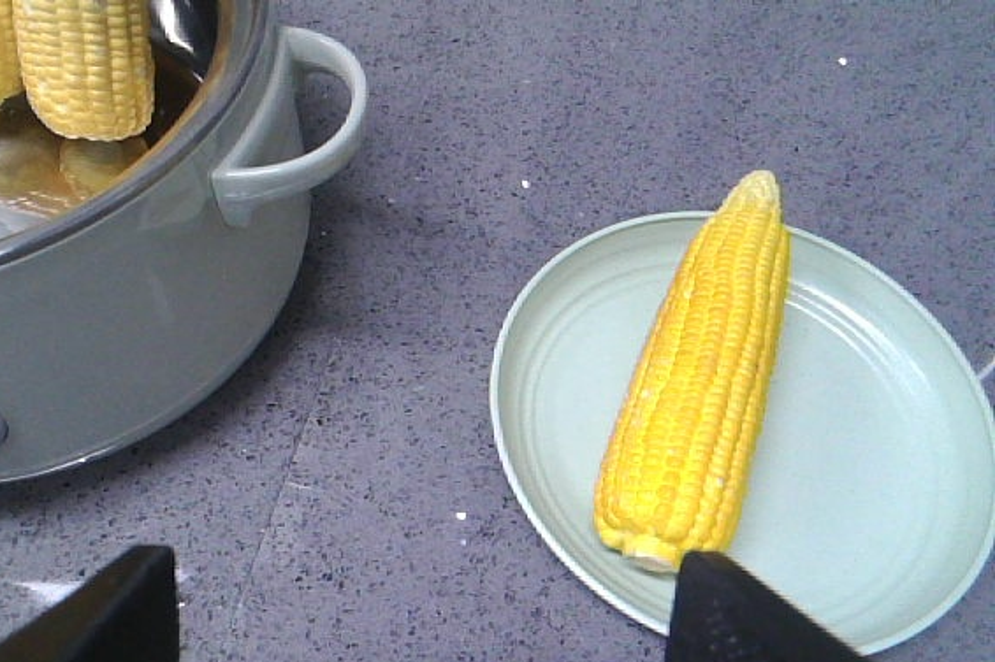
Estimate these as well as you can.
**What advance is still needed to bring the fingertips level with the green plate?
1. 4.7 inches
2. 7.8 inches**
2

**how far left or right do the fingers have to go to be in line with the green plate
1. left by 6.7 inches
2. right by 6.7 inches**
2

